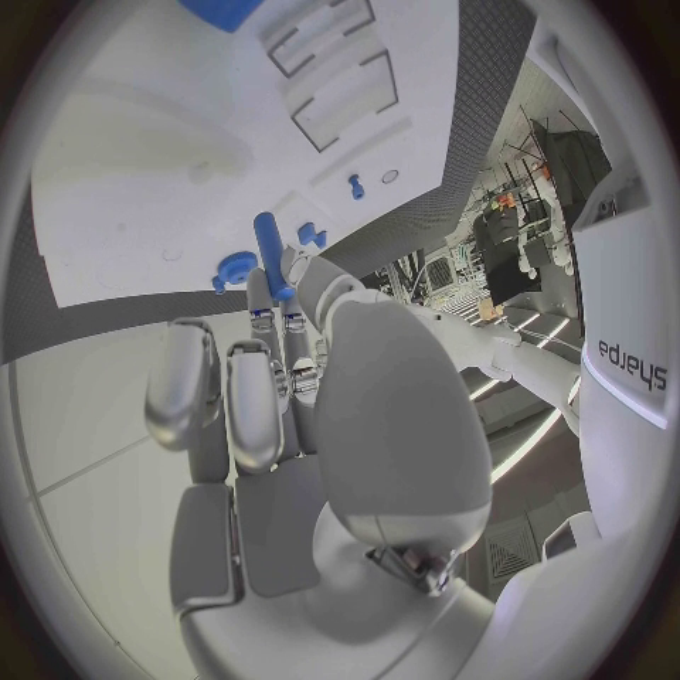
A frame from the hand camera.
Estimate how far from the lens point column 166, row 306 is. Answer in centimetres. Digits only.
26.0
Point column 483, row 223 or point column 313, row 193, farther from camera?
point column 483, row 223
Compute the depth of point column 241, row 184 in camera coordinates. Answer in centimetres. Digits only.
13.6
Depth reading at point column 166, row 268, in centimetres? Digits only.
17.7
Who is nearer to the camera, point column 173, row 251 or point column 393, row 138?
point column 393, row 138
how far apart point column 483, row 223 and point column 173, row 251
Answer in centimetres. Digits only.
213.5
